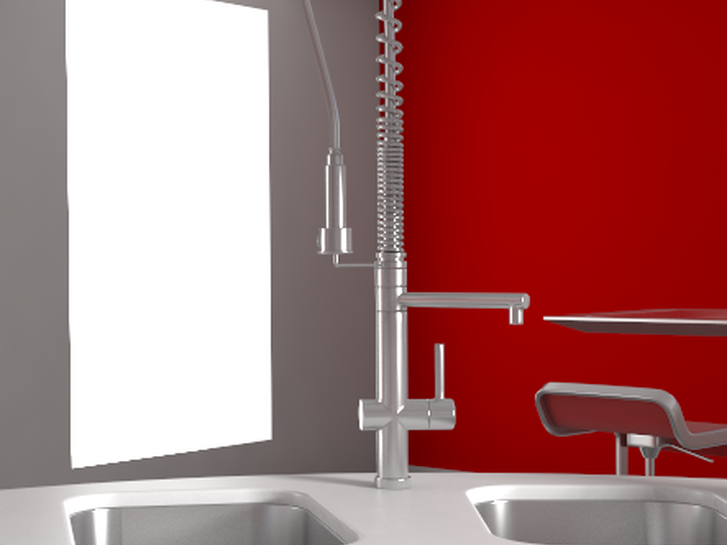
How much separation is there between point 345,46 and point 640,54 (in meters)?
1.53

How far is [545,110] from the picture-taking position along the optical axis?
7.24m

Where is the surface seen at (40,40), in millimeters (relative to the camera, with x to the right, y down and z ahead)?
(-1345, -971, 5981)

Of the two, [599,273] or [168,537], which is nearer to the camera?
[168,537]

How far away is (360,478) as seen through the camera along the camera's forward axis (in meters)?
2.02

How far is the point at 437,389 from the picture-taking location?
1.95 metres

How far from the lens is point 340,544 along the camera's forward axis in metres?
1.68

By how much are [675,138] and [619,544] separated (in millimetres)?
5071

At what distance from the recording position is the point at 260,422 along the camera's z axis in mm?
7190

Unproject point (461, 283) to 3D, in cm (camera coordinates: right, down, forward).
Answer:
(50, 6, 754)

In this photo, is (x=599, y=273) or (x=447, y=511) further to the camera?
(x=599, y=273)

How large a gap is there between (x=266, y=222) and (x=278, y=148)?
371mm

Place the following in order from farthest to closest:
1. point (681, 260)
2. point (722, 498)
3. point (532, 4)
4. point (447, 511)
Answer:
point (532, 4), point (681, 260), point (722, 498), point (447, 511)

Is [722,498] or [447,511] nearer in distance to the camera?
[447,511]

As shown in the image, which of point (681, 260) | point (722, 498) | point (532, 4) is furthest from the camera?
point (532, 4)

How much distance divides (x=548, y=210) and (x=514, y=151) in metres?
0.35

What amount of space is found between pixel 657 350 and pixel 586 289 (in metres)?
0.45

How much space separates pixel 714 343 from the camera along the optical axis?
6.74 meters

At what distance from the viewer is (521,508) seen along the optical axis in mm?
1974

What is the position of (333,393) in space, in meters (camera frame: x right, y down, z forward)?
(-0.15, 0.62, 7.53)

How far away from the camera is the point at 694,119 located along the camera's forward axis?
678 cm

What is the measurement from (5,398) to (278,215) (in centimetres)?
188

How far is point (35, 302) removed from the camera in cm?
595
